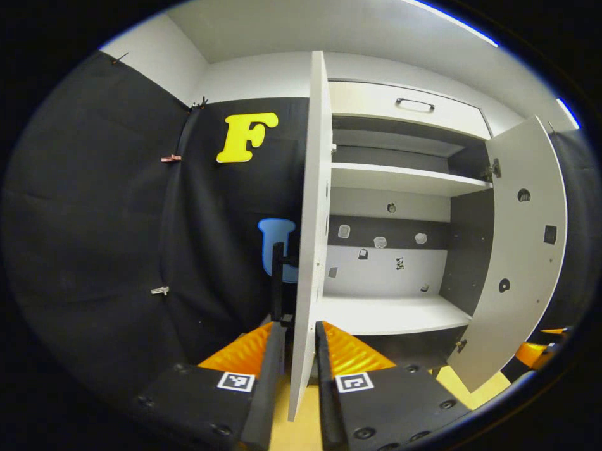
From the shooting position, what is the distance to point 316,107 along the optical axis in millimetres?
185

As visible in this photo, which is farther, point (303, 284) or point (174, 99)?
point (174, 99)

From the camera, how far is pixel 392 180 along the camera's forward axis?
517 mm

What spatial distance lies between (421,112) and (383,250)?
531 millimetres

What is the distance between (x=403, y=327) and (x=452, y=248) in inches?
15.79

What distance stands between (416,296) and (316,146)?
74.5 centimetres

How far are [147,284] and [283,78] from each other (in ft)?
4.560

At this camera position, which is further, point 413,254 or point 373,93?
point 413,254

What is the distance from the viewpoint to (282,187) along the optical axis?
2.725 ft

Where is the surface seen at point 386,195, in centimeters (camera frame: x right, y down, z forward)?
(31.1, -12.6, 68.4)

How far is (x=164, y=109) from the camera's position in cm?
72.8

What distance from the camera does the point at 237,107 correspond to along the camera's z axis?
2.884ft

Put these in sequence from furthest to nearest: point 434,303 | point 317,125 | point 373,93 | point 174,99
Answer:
point 174,99 → point 434,303 → point 373,93 → point 317,125

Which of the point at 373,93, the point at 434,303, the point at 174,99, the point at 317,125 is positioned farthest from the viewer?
the point at 174,99

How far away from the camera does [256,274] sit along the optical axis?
835mm

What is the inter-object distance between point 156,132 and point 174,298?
96.1cm

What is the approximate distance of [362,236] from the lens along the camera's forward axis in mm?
695

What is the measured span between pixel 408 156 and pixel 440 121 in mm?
265

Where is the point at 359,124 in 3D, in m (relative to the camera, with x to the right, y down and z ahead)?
(0.158, -0.311, 0.472)

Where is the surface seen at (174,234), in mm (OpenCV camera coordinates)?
(-608, 49, 838)

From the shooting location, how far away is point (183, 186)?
866 millimetres

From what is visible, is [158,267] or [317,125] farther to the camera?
[158,267]

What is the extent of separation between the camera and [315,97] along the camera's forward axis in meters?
0.185
